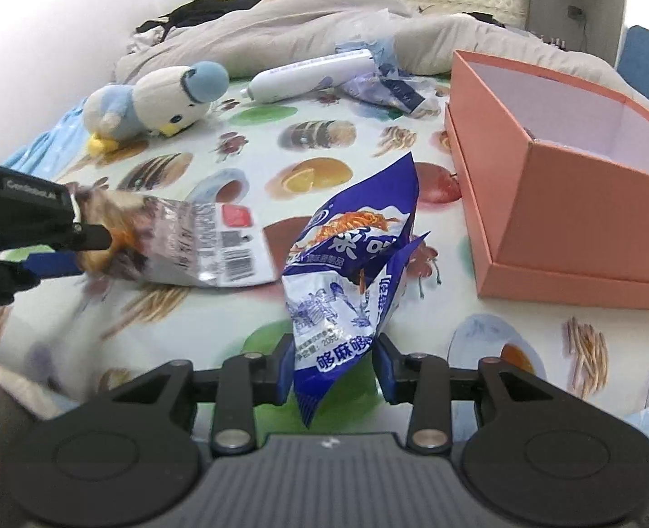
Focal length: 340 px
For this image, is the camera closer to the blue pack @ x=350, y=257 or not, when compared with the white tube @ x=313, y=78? yes
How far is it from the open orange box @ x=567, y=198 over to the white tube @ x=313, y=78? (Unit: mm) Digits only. 473
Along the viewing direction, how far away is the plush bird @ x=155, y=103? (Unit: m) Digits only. 0.412
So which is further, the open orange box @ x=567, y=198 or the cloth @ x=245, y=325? cloth
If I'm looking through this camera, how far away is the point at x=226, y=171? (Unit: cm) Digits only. 37.3
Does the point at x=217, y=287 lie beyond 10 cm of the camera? yes
